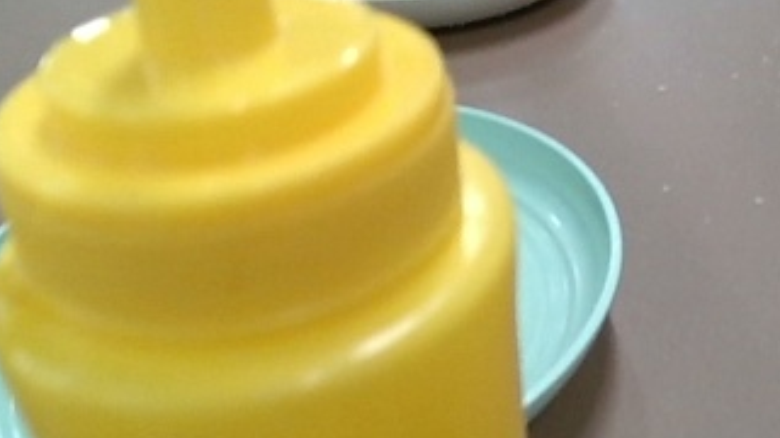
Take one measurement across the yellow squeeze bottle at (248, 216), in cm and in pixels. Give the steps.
True size ≈ 3.8 cm
Opposite edges: (10, 231), (509, 200)
Size in the image = √((509 - 10)² + (231 - 200)²) = 500 px
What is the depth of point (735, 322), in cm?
27.4
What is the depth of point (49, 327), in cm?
6.6
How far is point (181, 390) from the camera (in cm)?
6.3
